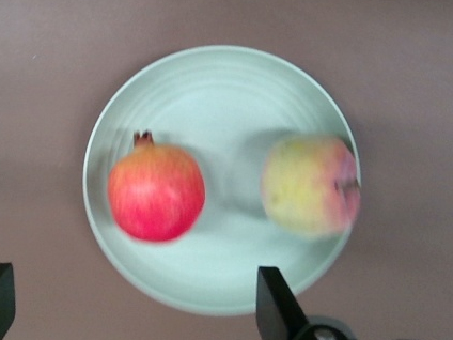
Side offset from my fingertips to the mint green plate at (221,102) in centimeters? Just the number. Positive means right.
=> 6.0
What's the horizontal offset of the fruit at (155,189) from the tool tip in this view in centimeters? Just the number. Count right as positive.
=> 0.4
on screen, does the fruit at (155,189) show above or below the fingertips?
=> above
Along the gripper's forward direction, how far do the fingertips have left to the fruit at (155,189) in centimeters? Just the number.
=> 14.0
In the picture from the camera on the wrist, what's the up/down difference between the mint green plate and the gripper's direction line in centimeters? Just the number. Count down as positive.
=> -5.7
